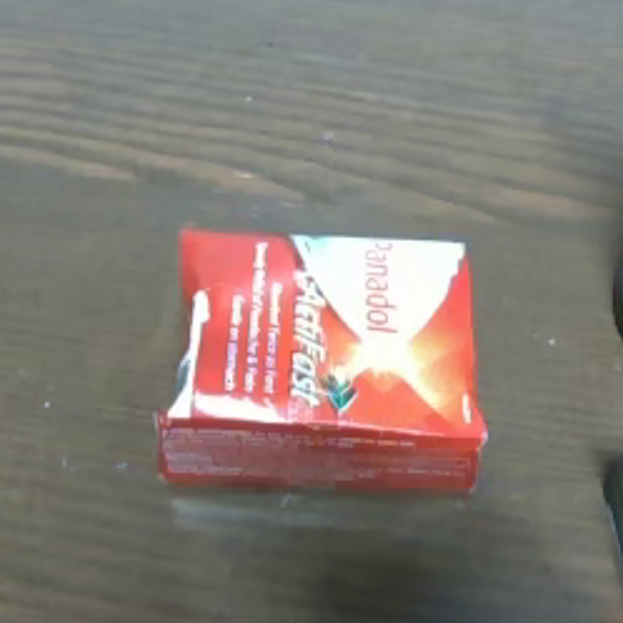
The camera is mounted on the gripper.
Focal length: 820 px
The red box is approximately 8cm in width.
